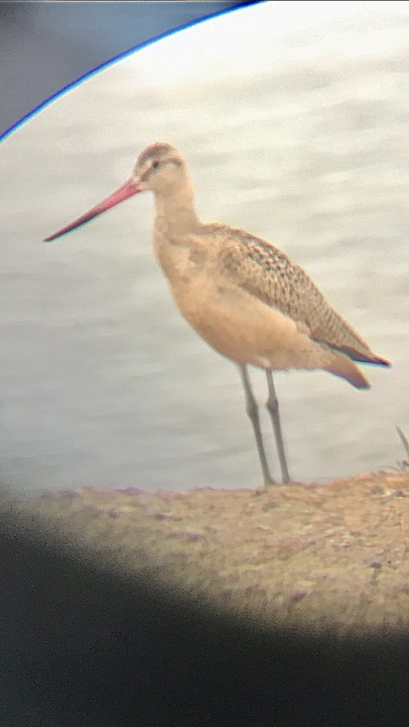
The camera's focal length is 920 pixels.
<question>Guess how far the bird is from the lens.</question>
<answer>approximately 34.9 inches</answer>
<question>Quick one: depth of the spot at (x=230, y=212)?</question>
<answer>approximately 34.9 inches</answer>
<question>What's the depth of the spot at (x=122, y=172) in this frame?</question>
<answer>approximately 35.3 inches</answer>
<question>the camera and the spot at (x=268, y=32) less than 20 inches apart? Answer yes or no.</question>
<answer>no</answer>
